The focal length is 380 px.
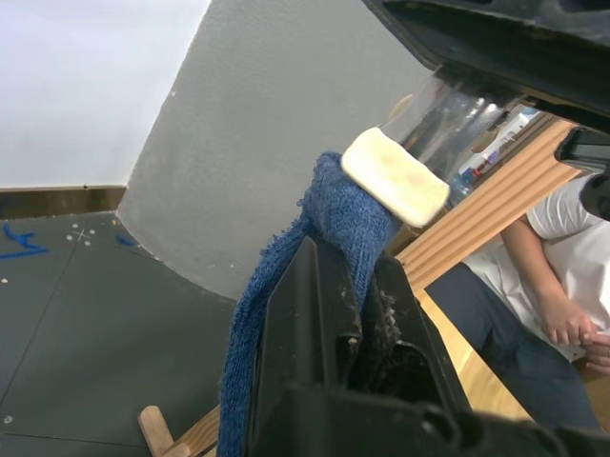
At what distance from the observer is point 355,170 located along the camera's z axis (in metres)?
0.07

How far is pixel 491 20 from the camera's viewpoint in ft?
0.20

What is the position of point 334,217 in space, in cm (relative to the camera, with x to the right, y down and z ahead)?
(0.7, -0.2, 7.7)

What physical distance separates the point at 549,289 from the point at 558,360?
17.3cm

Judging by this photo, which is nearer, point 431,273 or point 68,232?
point 431,273

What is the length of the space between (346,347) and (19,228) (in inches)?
42.60

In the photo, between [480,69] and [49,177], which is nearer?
[480,69]

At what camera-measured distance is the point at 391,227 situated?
7.5cm

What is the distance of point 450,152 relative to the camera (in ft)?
0.25

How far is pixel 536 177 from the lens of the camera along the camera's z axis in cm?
32.5

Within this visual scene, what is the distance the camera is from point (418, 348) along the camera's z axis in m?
0.06

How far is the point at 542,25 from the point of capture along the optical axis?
2.41 inches

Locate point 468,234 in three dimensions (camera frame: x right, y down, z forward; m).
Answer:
(0.165, 0.006, 0.371)

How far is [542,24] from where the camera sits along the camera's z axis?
6.1 centimetres

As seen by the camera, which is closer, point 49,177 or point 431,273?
point 431,273

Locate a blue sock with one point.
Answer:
(261, 292)

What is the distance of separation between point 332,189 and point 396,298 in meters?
0.03

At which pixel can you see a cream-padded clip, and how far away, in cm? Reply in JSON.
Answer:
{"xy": [394, 175], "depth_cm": 7.4}
